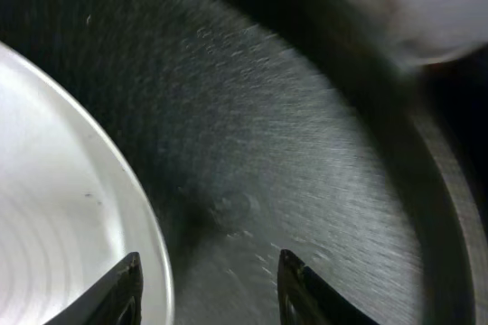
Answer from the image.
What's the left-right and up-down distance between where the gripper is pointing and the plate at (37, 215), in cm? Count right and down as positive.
(-6.5, -0.6)
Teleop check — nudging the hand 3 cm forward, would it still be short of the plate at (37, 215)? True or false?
False
